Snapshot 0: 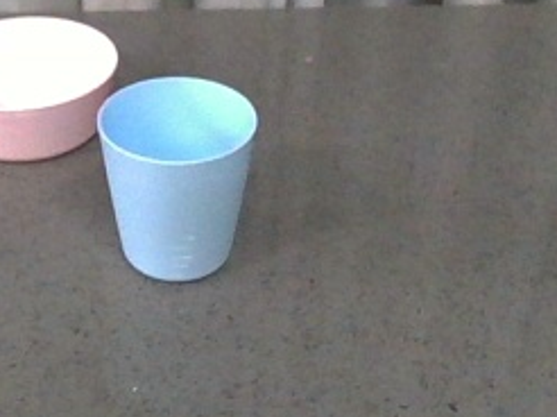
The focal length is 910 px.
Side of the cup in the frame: left.
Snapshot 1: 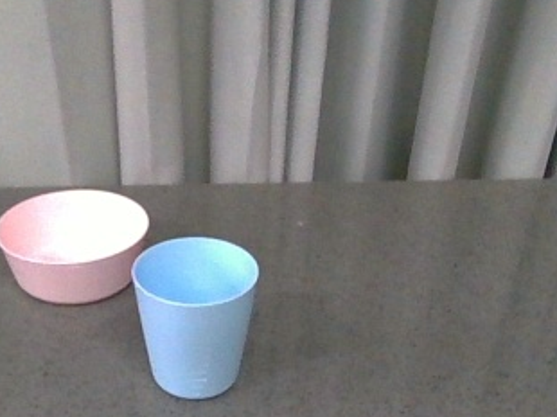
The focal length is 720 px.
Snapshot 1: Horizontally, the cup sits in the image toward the left.
